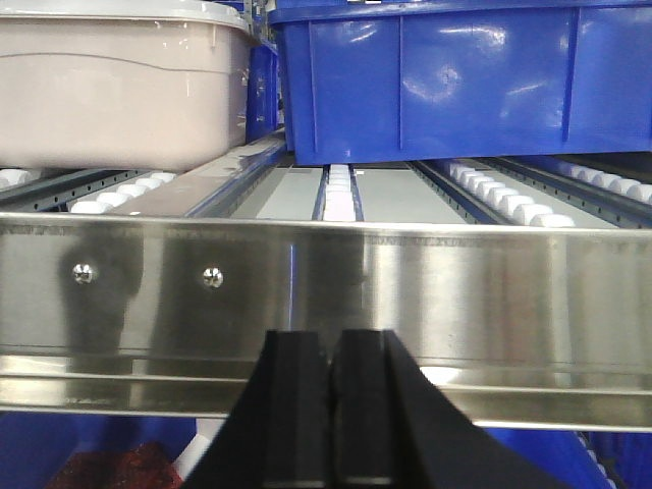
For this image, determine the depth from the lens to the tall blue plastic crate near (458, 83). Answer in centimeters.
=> Roughly 55.9cm from the viewpoint.
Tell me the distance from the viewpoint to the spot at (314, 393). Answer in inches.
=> Roughly 3.5in from the viewpoint.
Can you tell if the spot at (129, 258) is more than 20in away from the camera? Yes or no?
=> no
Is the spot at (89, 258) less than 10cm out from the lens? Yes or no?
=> no
